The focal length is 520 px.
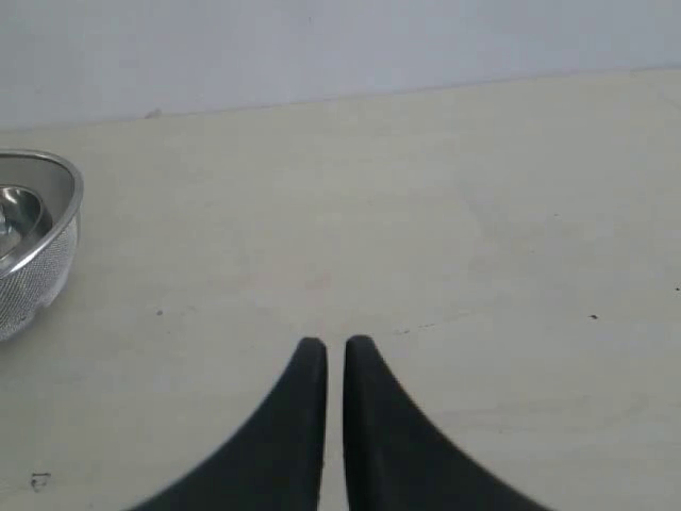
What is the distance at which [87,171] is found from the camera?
58.0cm

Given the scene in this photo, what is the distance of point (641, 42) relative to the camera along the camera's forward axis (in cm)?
66.4

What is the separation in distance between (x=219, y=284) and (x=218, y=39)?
338 millimetres

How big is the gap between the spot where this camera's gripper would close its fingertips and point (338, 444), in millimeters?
197

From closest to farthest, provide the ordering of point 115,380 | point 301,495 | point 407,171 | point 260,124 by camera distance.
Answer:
point 301,495
point 115,380
point 407,171
point 260,124

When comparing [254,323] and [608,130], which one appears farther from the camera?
[608,130]

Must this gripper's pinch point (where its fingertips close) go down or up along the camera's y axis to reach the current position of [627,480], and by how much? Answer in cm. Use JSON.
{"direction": "down", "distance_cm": 9.2}

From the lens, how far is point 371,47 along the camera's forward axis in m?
0.638

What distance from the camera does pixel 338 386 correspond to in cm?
32.6

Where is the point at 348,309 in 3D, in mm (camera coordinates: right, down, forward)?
(7, 56, 377)

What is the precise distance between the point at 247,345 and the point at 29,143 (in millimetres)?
467

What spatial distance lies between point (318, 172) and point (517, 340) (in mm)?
273

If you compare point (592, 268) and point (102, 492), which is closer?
point (102, 492)

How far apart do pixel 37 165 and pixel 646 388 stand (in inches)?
17.91

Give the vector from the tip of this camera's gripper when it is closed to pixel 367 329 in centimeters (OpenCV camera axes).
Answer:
(2.0, 3.5, 23.9)

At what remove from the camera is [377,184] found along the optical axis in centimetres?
51.0

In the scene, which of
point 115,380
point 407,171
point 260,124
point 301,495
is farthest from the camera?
point 260,124

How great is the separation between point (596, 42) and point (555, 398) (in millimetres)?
524

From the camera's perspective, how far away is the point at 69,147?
63.6 cm

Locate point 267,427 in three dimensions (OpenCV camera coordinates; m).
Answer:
(-0.011, 0.029, 0.079)

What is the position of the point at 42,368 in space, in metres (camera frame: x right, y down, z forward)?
(-0.200, 0.093, 0.357)

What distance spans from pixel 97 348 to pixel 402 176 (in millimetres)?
308

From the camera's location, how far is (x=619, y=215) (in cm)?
43.9

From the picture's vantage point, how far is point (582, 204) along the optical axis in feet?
1.490

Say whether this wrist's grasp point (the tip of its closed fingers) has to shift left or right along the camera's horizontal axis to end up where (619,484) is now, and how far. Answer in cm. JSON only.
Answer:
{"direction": "right", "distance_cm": 14.0}

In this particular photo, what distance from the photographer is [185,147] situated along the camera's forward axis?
2.004ft
